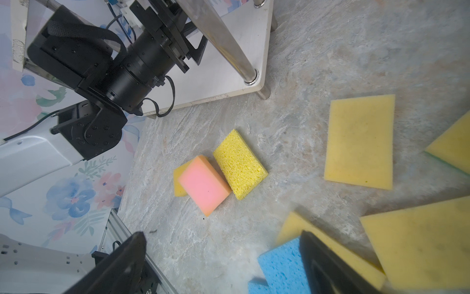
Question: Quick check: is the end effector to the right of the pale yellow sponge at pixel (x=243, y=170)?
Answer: no

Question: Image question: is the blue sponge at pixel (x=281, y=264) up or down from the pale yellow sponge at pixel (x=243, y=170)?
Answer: down

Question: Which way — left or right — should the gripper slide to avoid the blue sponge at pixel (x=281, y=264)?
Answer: left

